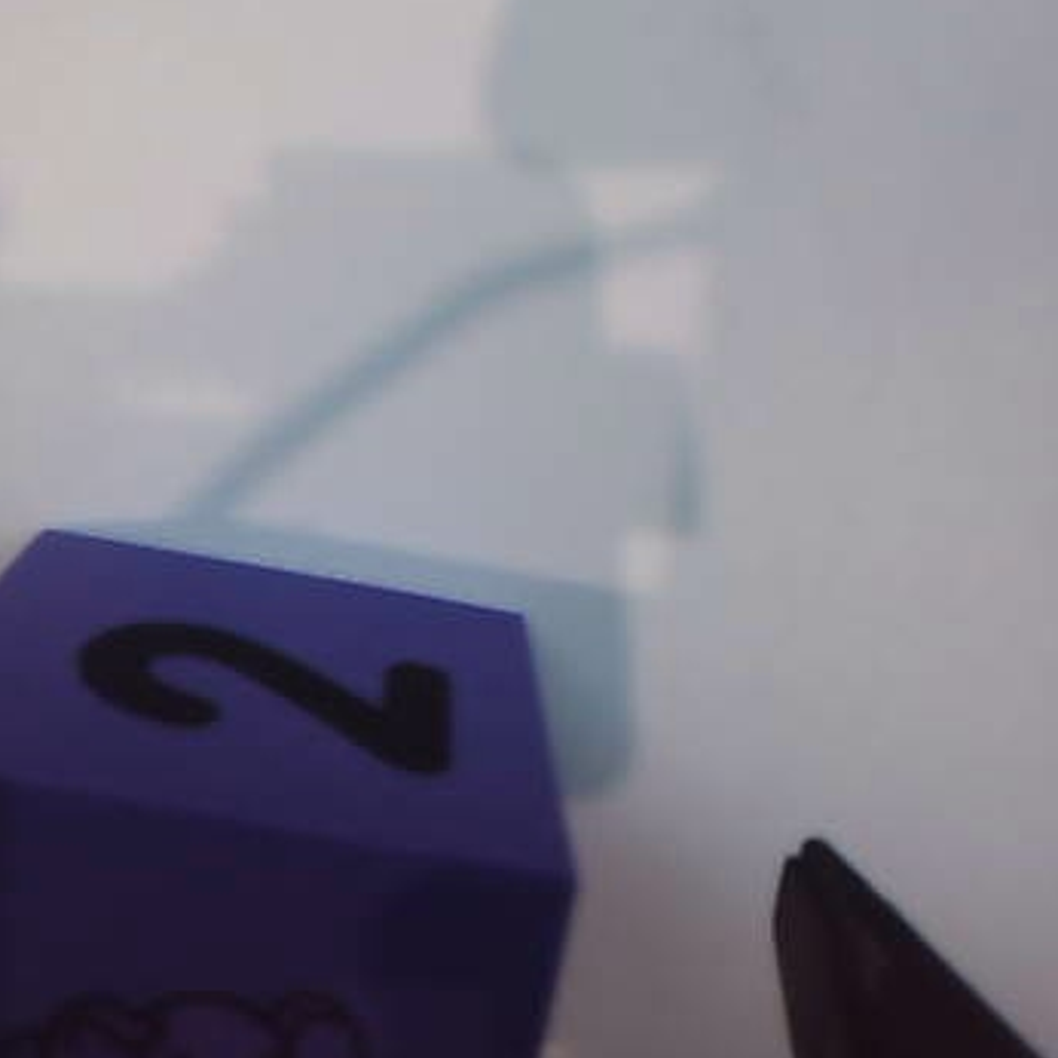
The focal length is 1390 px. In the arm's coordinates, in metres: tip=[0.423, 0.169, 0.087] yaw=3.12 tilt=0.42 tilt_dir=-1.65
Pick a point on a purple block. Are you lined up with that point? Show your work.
Purple block: at (203, 845)
Going straight down, the gripper lands at: (269, 891)
Error right in the picture ≈ -0.004 m
Error up in the picture ≈ 0.003 m
Picture right, in the arm's axes = (cos(yaw), sin(yaw)) = (cos(3.12), sin(3.12)) = (-1.000, 0.022)
Picture up, in the arm's axes = (-sin(yaw), cos(yaw)) = (-0.022, -1.000)
Move = error right × picture right + error up × picture up = -0.004 × (-1.000, 0.022) + 0.003 × (-0.022, -1.000) = (0.004, -0.003) m
Goal = tip + move = (0.423, 0.169) + (0.004, -0.003) = (0.427, 0.166) m
Distance to move = √(0.004² + (-0.003)²) = 0.005 m
Lined up (within 0.02 m)? 0.005 < 0.02, so yes
